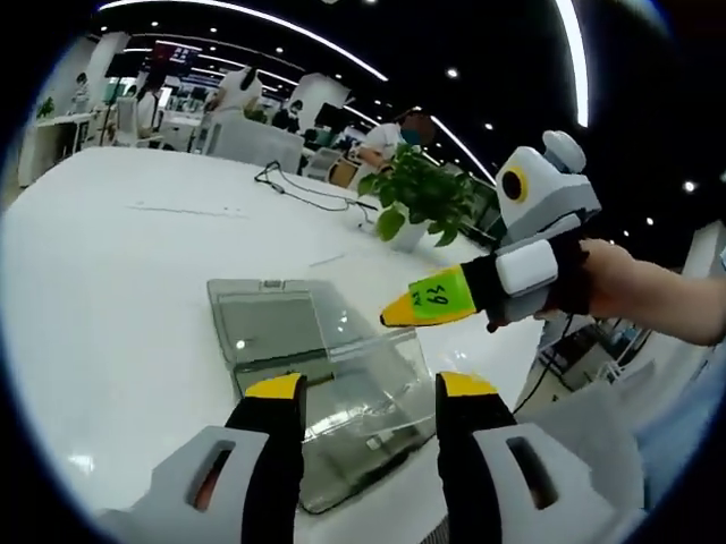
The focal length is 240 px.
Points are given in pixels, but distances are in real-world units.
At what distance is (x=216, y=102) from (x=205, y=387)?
7.589 ft

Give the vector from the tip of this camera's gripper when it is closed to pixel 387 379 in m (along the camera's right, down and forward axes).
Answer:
(0.016, 0.058, 0.122)

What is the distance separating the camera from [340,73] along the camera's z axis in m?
3.91

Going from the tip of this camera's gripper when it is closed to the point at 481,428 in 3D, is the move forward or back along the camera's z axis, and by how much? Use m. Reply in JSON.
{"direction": "back", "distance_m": 0.058}

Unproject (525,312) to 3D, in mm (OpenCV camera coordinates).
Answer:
(89, 23, 113)

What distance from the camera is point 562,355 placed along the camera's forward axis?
84.64 inches

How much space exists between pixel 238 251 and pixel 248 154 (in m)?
0.83

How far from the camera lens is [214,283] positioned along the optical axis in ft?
0.70

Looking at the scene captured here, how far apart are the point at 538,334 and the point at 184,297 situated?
2.999 feet

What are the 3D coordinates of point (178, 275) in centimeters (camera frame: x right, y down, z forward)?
(-23.6, 0.6, 22.8)

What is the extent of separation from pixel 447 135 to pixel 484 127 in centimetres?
107.1

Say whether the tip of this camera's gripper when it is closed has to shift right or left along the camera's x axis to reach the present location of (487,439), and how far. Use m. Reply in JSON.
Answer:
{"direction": "right", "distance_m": 0.032}

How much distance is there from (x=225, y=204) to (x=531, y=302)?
56.0cm

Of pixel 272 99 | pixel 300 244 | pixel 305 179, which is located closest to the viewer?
pixel 300 244

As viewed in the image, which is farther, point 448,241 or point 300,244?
point 448,241

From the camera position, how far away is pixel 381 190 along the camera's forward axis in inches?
24.62

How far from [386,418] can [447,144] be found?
569.9 centimetres

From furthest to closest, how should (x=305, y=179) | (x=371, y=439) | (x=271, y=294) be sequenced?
(x=305, y=179) > (x=271, y=294) > (x=371, y=439)

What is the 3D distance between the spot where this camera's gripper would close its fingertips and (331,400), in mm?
113

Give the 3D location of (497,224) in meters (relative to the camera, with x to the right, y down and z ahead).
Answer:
(1.134, -0.406, 1.875)

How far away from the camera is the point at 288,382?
9.2 centimetres

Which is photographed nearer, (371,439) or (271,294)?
(371,439)

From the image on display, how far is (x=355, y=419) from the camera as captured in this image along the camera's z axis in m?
0.19

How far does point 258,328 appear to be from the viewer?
0.671 ft

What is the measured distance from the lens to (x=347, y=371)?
0.24 m

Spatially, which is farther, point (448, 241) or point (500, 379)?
point (448, 241)

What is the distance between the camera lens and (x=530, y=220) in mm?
140
